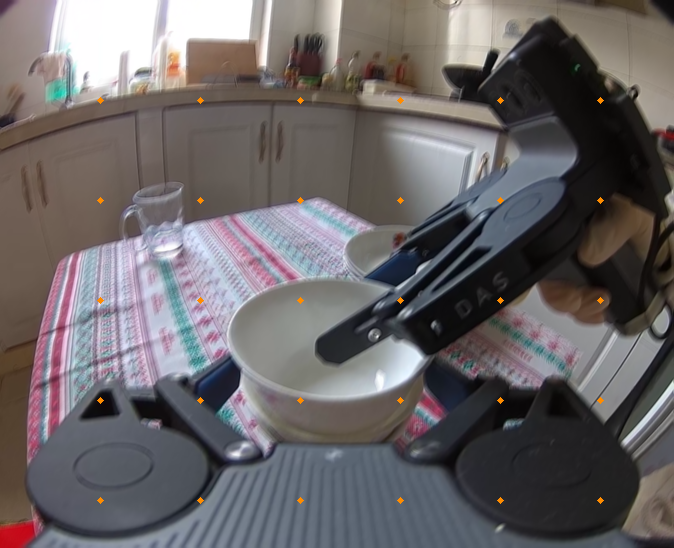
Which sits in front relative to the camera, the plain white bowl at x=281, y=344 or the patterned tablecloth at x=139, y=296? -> the plain white bowl
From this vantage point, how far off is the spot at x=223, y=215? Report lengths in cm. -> ~105.3 cm
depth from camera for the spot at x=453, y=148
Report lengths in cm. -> ~84.7 cm
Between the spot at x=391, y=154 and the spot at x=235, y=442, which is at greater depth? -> the spot at x=391, y=154
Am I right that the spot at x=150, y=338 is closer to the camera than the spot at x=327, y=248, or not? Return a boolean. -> true
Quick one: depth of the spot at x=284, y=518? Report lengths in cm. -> ~3.9 cm
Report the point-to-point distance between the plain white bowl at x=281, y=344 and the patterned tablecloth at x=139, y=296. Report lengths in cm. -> ~27.0 cm
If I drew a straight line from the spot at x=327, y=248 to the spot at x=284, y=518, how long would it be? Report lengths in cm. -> ~45.8 cm
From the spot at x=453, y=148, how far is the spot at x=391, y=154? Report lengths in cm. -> ~27.8 cm
